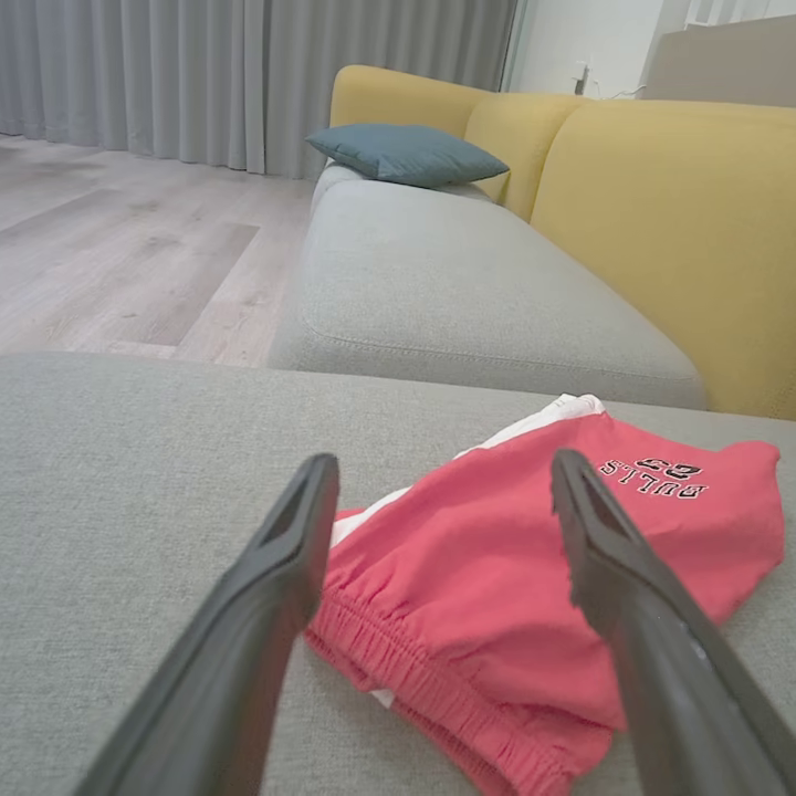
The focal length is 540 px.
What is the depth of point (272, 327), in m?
1.387
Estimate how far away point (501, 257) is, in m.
0.910
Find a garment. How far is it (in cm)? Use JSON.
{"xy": [448, 626], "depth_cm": 18.7}
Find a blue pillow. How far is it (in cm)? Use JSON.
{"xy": [419, 156], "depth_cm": 158.1}
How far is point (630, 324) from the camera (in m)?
0.770
